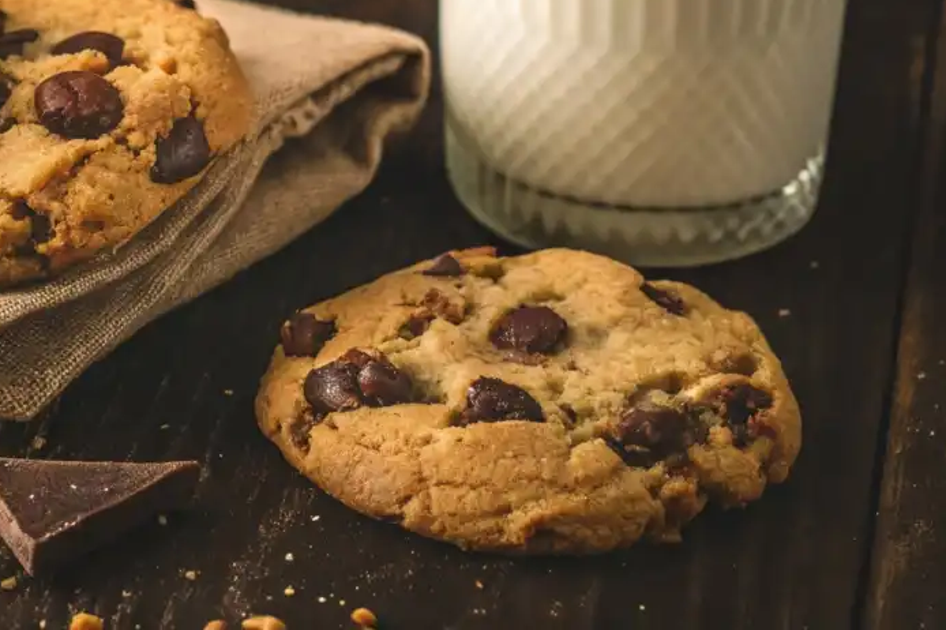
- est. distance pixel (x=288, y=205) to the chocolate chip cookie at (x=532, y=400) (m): 0.08
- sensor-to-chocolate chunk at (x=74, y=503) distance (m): 0.49
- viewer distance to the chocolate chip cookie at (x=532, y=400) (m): 0.50
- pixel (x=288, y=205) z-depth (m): 0.56
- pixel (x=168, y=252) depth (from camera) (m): 0.54
